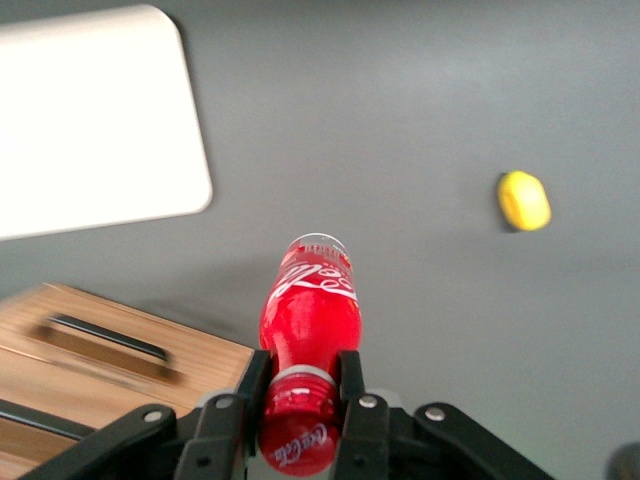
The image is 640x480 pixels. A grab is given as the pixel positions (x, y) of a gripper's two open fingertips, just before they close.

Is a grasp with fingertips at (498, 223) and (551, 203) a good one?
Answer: Yes

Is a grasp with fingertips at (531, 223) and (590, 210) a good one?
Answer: No

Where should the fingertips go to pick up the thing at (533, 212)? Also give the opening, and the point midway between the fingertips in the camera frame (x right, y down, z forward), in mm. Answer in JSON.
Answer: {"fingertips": [[495, 208], [547, 190]], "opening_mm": 74, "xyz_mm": [276, -57, 539]}

